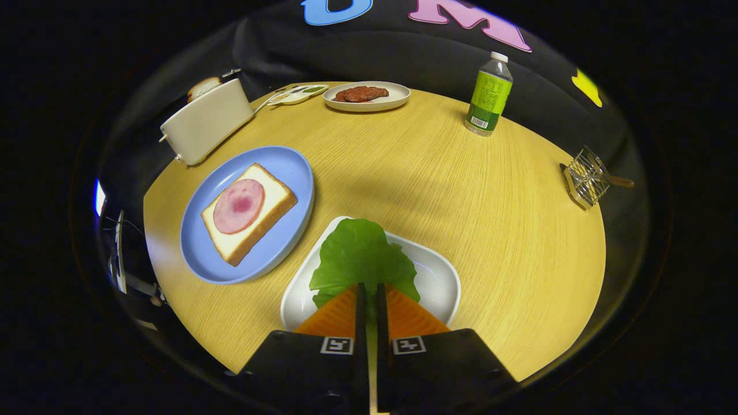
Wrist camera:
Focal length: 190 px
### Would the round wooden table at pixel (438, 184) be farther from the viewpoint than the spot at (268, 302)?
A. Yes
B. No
A.

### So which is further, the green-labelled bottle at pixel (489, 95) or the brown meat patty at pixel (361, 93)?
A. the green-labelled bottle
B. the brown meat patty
B.

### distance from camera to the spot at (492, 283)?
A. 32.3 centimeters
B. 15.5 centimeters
B.

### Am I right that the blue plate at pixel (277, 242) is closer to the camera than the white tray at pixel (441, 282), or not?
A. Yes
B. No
B.

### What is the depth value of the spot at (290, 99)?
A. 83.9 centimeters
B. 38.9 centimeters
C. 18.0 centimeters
B.

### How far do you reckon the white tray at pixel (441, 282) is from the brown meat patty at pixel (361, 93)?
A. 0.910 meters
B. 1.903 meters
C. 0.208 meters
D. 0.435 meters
D.

